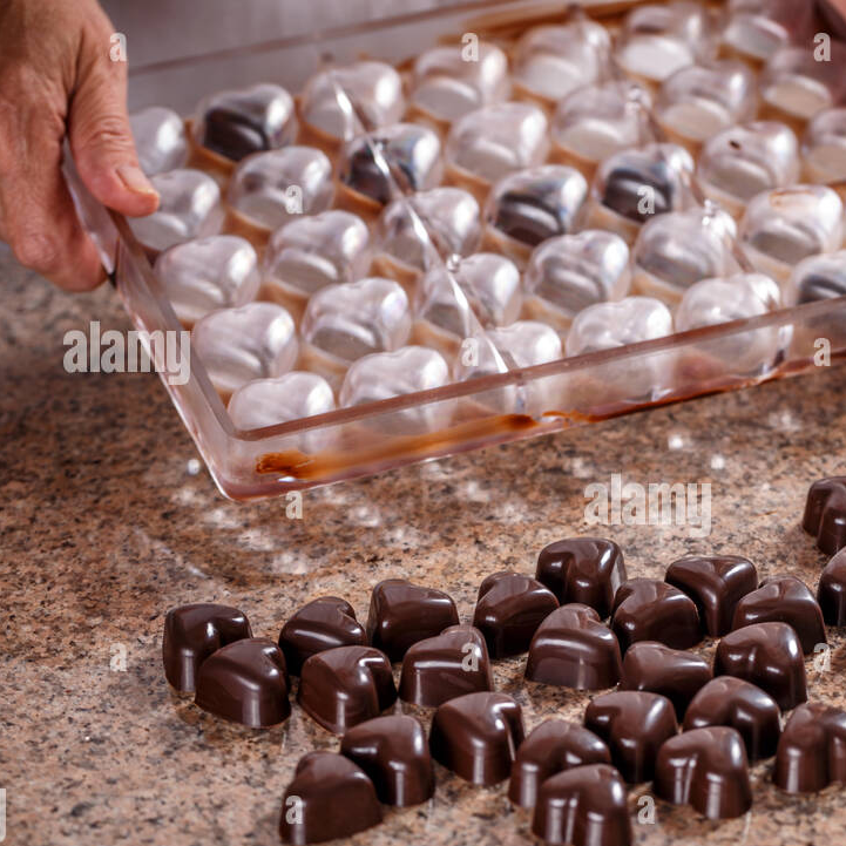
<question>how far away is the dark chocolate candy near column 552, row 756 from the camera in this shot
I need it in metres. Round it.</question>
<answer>roughly 0.69 metres</answer>
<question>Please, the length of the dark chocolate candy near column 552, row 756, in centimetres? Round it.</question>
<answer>roughly 3 centimetres</answer>
